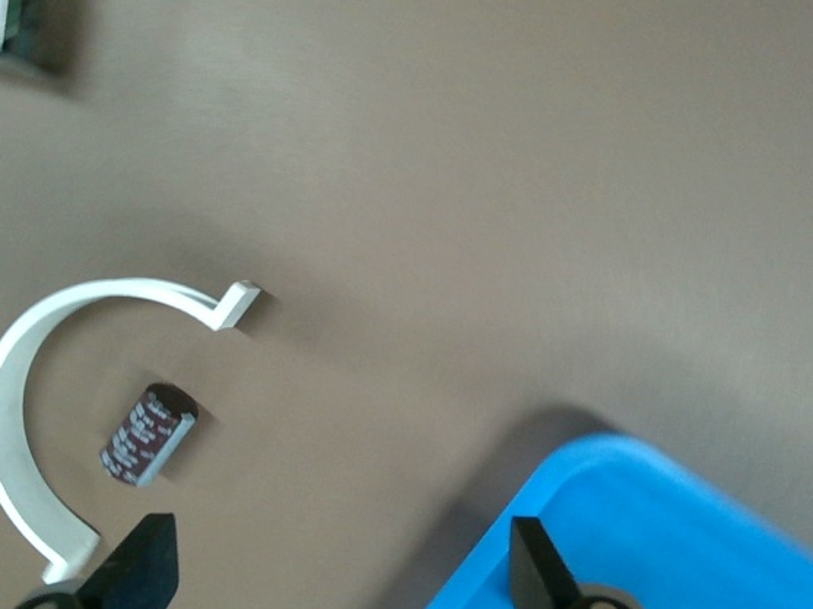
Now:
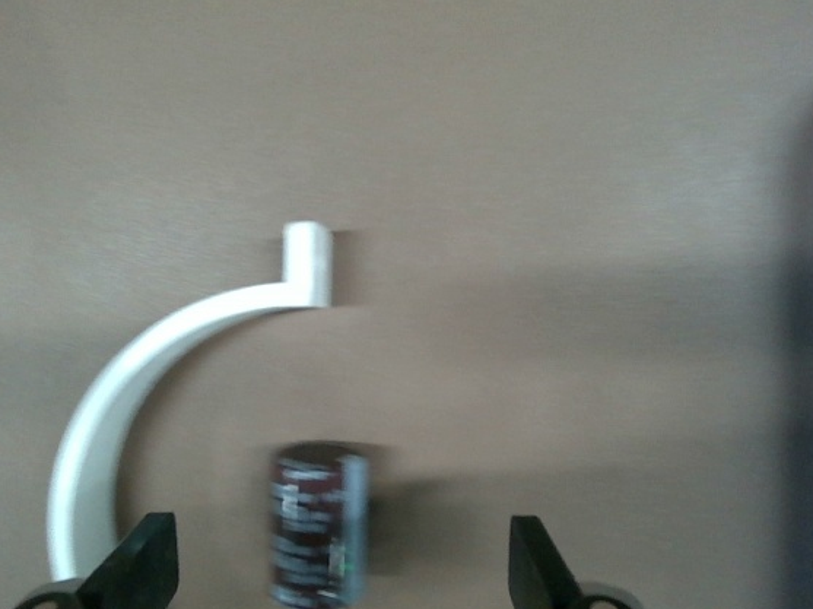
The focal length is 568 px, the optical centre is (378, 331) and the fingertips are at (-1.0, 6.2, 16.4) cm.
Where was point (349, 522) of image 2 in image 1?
[165, 447]
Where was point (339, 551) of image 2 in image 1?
[149, 457]
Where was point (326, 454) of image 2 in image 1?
[176, 406]
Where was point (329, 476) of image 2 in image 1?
[167, 419]
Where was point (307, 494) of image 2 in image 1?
[150, 420]
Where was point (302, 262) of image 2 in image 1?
[233, 300]
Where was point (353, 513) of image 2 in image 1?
[170, 444]
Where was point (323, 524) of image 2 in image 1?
[148, 440]
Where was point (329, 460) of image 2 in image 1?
[175, 411]
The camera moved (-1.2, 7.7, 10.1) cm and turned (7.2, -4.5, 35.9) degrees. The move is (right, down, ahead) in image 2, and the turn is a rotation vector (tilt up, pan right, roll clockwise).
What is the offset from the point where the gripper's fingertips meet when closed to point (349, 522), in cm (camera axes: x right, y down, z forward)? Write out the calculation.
Same point in image 1: (165, 447)
Lens distortion: small
Without the rotation = (165, 447) rotated by (-7.2, 4.5, -35.9) degrees = (335, 610)
Parallax in y = 610 - 522 = 88 px
Pixels from centre = 610 - 331 = 279 px
Depth = (focal length × move down - pixels from centre × move ahead) / parallax = (568 × 7.7 - 279 × 10.1) / 88 = (4373.6 - 2817.9) / 88 = 1555.7 / 88 = 17.7 cm
Right of the camera = (x - centre x) × depth / focal length = (349 - 378) × 17.7 / 568 = -0.9 cm
Down from the camera = (y - centre y) × depth / focal length = (522 - 331) × 17.7 / 568 = 6.0 cm
Offset = (right, down, depth) - fingertips = (-0.9, 6.0, 17.7) - (-1.0, 6.2, 16.4) = (0.1, -0.2, 1.3) cm
Is that point where the fingertips would close? maybe
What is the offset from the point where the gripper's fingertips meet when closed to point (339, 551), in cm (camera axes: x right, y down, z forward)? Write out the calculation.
Same point in image 1: (149, 457)
Lens distortion: small
Without the rotation = (149, 457) rotated by (-7.2, 4.5, -35.9) degrees = (328, 628)
Parallax in y = 628 - 551 = 77 px
Pixels from centre = 628 - 331 = 297 px
Depth = (focal length × move down - pixels from centre × move ahead) / parallax = (568 × 7.7 - 297 × 10.1) / 77 = (4373.6 - 2999.7) / 77 = 1373.9 / 77 = 17.8 cm
Right of the camera = (x - centre x) × depth / focal length = (339 - 378) × 17.8 / 568 = -1.2 cm
Down from the camera = (y - centre y) × depth / focal length = (551 - 331) × 17.8 / 568 = 6.9 cm
Offset = (right, down, depth) - fingertips = (-1.2, 6.9, 17.8) - (-1.0, 6.2, 16.4) = (-0.2, 0.7, 1.4) cm
Is that point where the fingertips would close? maybe
